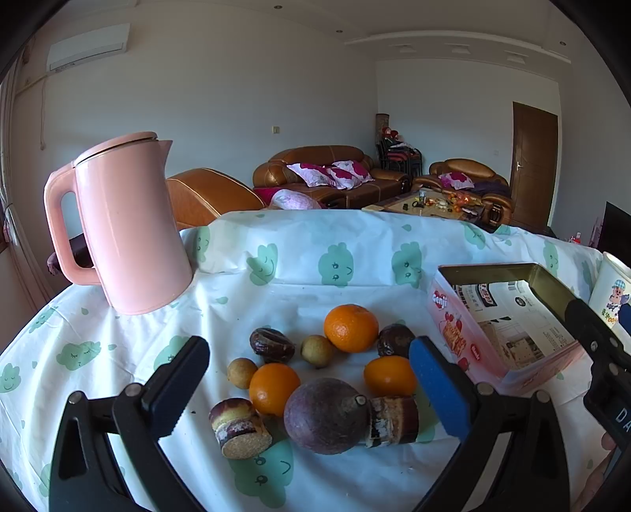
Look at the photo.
Of the table at (323, 293) and the large purple fruit at (325, 415), the one farther from the camera is the table.
Of the spot at (423, 439) and the kettle at (130, 224), the one farther from the camera is the kettle at (130, 224).
Of the tin at (465, 338) and the spot at (300, 253), the one farther from the camera is the spot at (300, 253).
Of the spot at (471, 365) and the spot at (421, 179), the one farther from the camera is the spot at (421, 179).
Of the spot at (268, 132) and the spot at (355, 170), the one farther from the camera is the spot at (355, 170).
The camera sees the spot at (193, 405) at a depth of fourteen centimetres.
In the real scene, the tin at (465, 338) and the table at (323, 293) are separated by sixteen centimetres, point to point.
